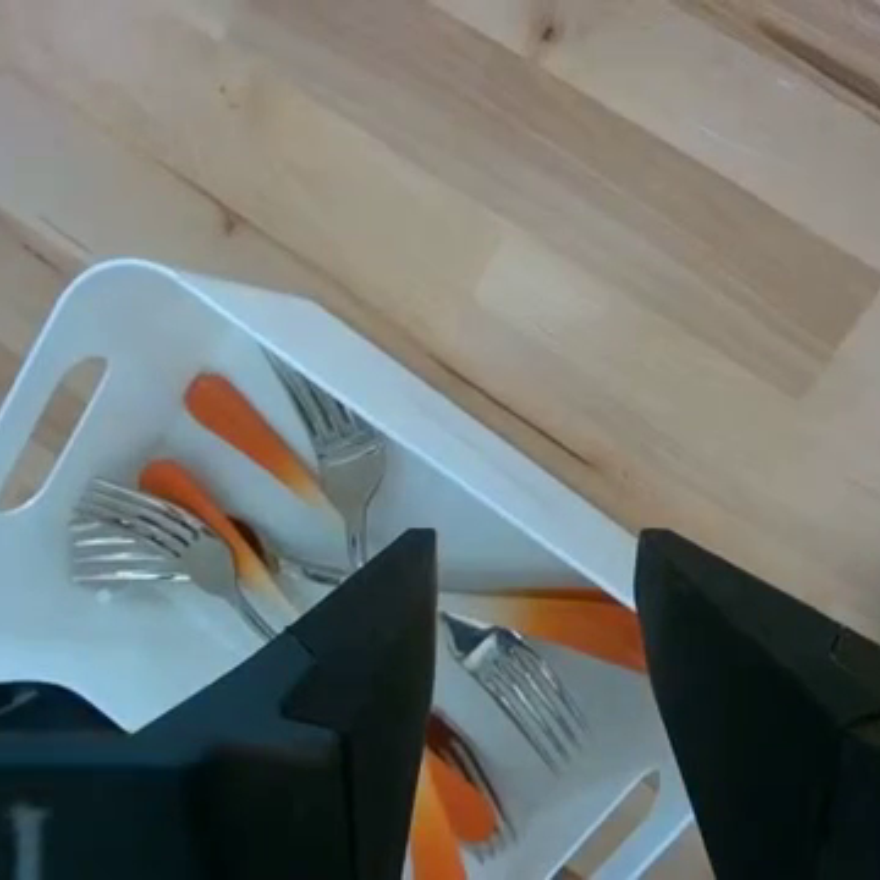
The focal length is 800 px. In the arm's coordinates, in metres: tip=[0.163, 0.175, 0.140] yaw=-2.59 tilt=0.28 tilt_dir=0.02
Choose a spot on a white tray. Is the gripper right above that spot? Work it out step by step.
White tray: at (13, 624)
Spot straight below the gripper: (630, 397)
Gap right in the image ~ -0.180 m
Gap up in the image ~ -0.068 m
Image right, in the arm's axes = (cos(yaw), sin(yaw)) = (cos(-2.59), sin(-2.59)) = (-0.852, -0.524)
Image up, in the arm's axes = (-sin(yaw), cos(yaw)) = (0.524, -0.852)
Move = gap right * image right + gap up * image up = -0.180 * (-0.852, -0.524) + (-0.068) * (0.524, -0.852) = (0.118, 0.152) m
Goal = tip + move = (0.163, 0.175) + (0.118, 0.152) = (0.281, 0.327) m
Distance to move = sqrt(0.118**2 + 0.152**2) = 0.192 m
Lined up (within 0.02 m)? 0.192 >= 0.02, so no
